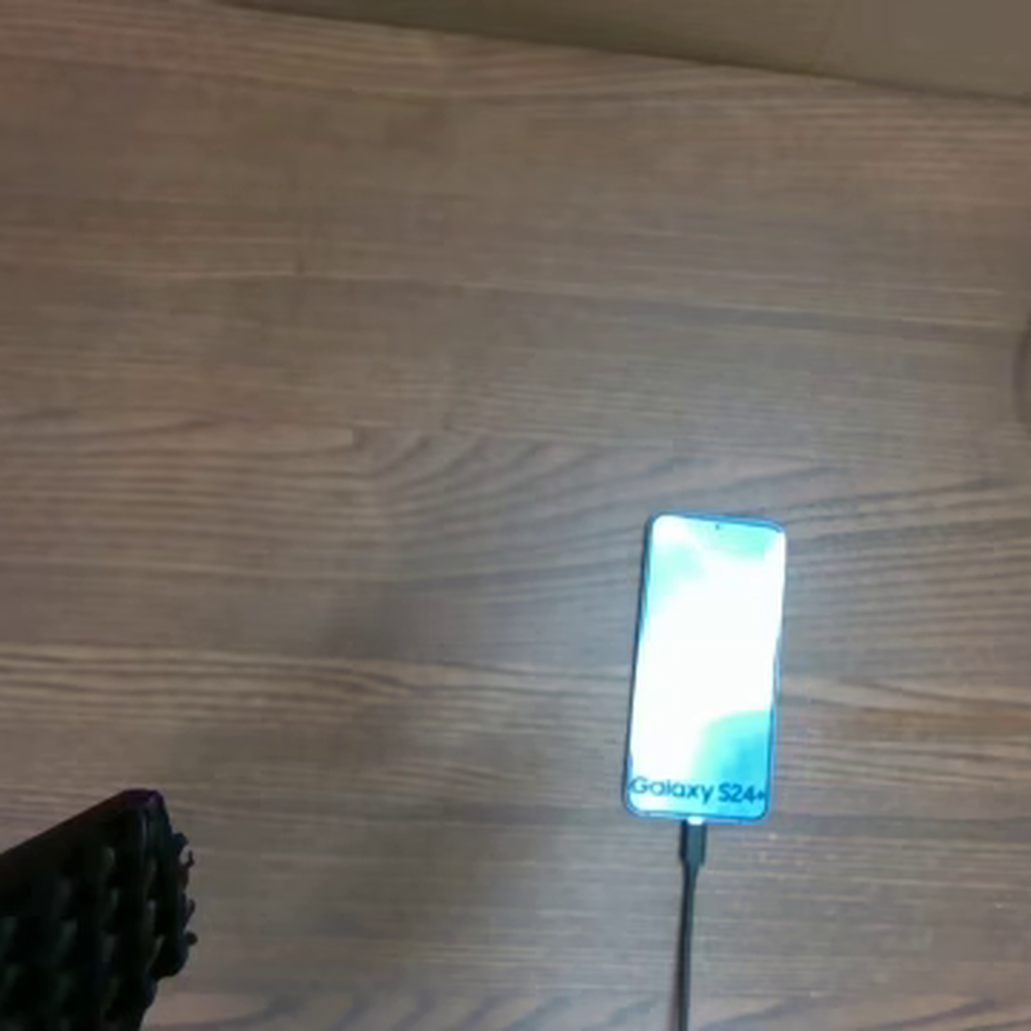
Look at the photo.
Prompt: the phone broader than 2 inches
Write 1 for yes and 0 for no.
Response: 1

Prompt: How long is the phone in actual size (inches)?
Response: 6.2

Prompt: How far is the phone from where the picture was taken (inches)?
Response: 19.8

